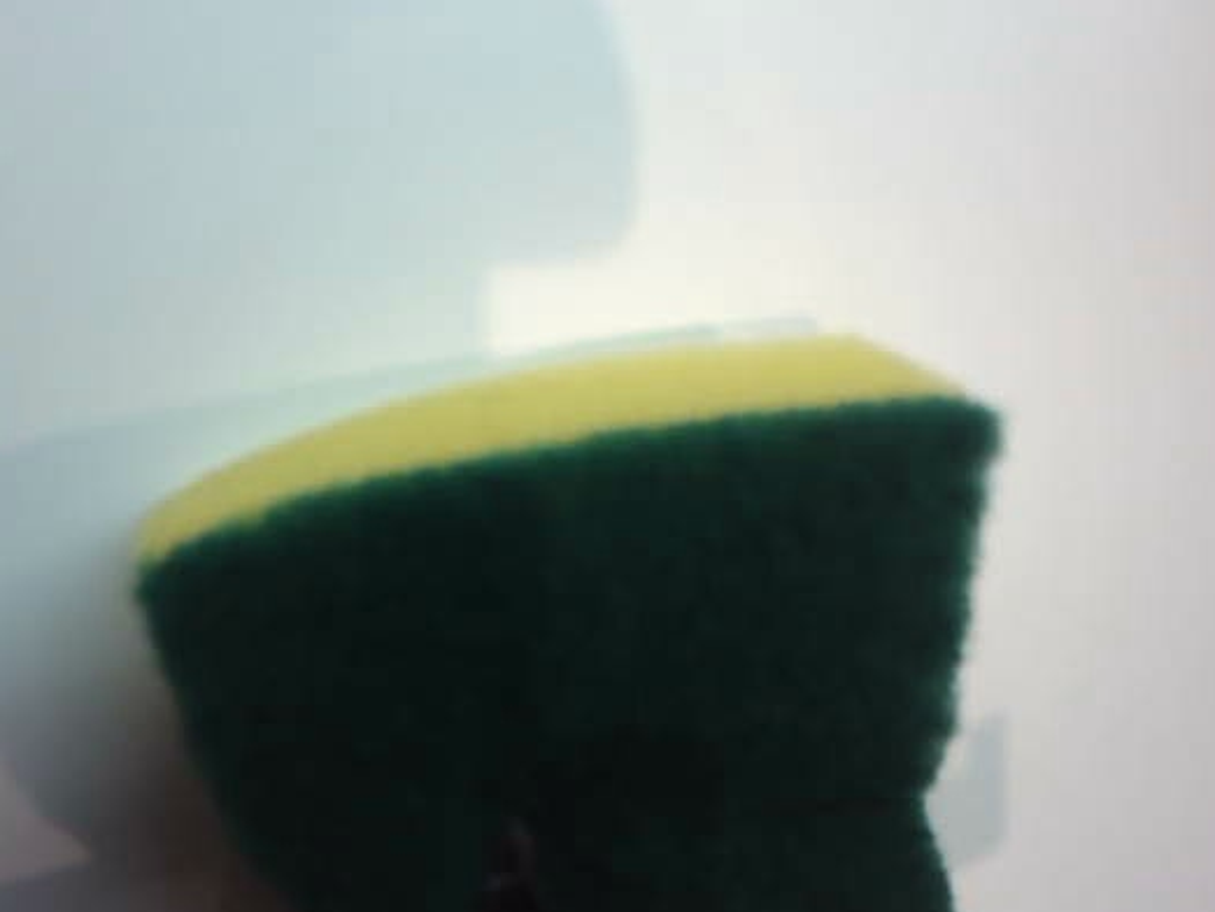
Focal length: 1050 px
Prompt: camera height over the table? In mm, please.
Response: 100 millimetres

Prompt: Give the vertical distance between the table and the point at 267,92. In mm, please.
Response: 0 millimetres

